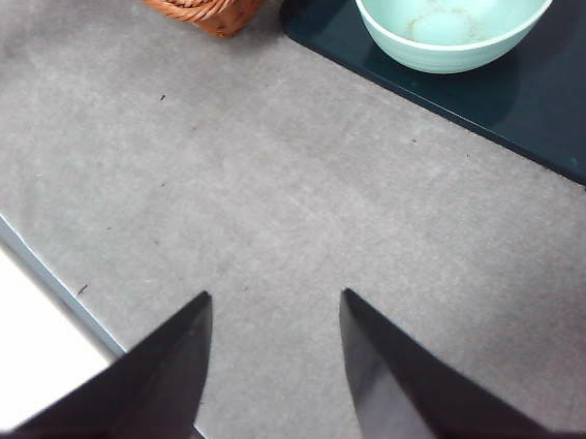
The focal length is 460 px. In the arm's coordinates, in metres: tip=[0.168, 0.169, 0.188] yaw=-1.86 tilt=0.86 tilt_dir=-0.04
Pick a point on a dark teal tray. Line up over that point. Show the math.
Dark teal tray: at (530, 101)
Spot straight below the gripper: (353, 368)
Error right in the image ≈ 0.126 m
Error up in the image ≈ 0.159 m
Image right, in the arm's axes = (cos(yaw), sin(yaw)) = (cos(-1.86), sin(-1.86)) = (-0.285, -0.958)
Image up, in the arm's axes = (-sin(yaw), cos(yaw)) = (0.958, -0.285)
Move = error right × image right + error up × image up = 0.126 × (-0.285, -0.958) + 0.159 × (0.958, -0.285) = (0.116, -0.166) m
Target = tip + move = (0.168, 0.169) + (0.116, -0.166) = (0.284, 0.003) m
Length of the move = √(0.116² + (-0.166)²) = 0.203 m
Lined up before moving (within 0.02 m)? 0.203 ≥ 0.02, so no
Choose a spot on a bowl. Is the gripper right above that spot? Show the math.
Bowl: at (445, 9)
Spot straight below the gripper: (353, 368)
Error right in the image ≈ 0.086 m
Error up in the image ≈ 0.244 m
Image right, in the arm's axes = (cos(yaw), sin(yaw)) = (cos(-1.86), sin(-1.86)) = (-0.285, -0.958)
Image up, in the arm's axes = (-sin(yaw), cos(yaw)) = (0.958, -0.285)
Move = error right × image right + error up × image up = 0.086 × (-0.285, -0.958) + 0.244 × (0.958, -0.285) = (0.209, -0.152) m
Target = tip + move = (0.168, 0.169) + (0.209, -0.152) = (0.377, 0.017) m
Length of the move = √(0.209² + (-0.152)²) = 0.258 m
Lined up (within 0.02 m)? 0.258 ≥ 0.02, so no
